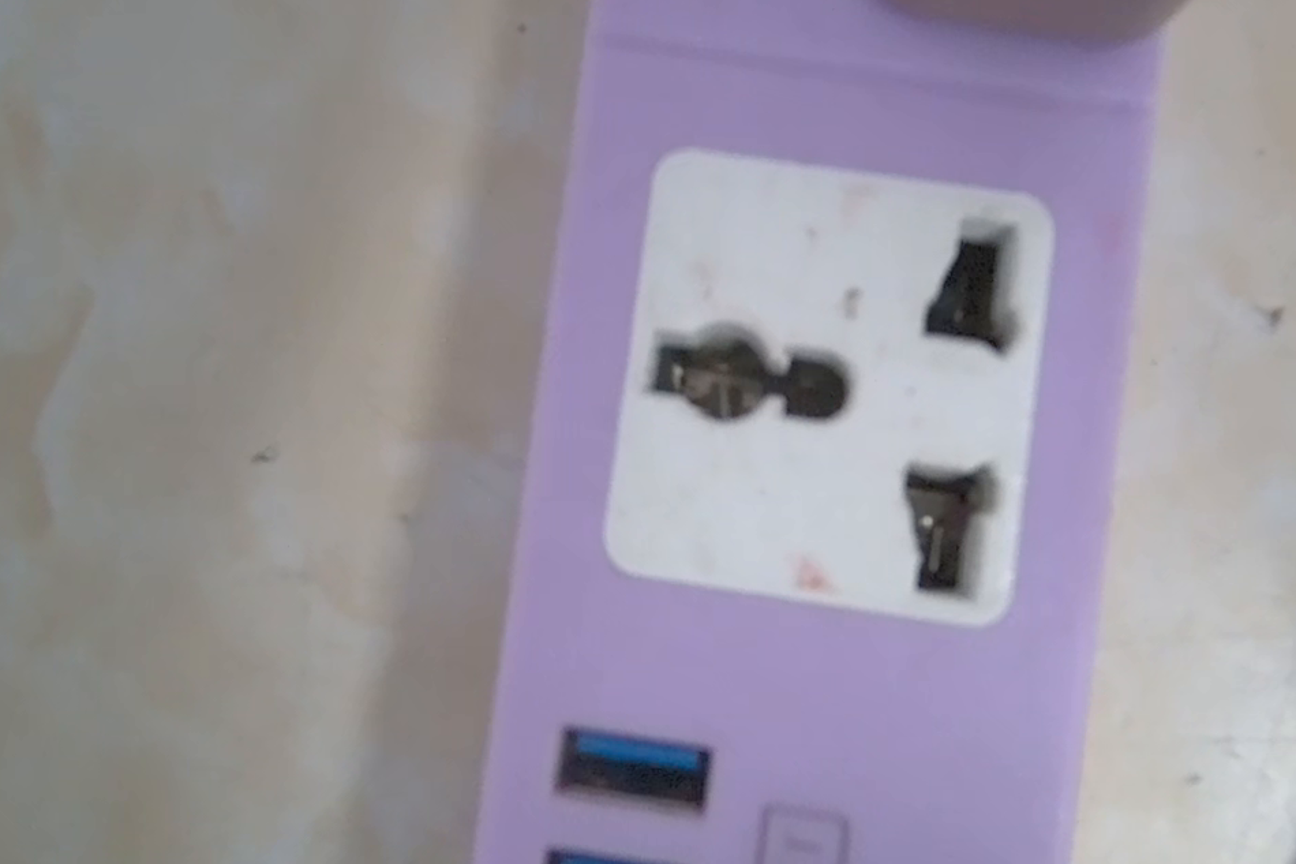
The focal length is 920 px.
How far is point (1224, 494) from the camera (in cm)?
9.6
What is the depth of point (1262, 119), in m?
0.098
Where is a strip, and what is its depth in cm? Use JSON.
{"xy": [835, 702], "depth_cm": 6.9}
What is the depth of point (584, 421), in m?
0.071
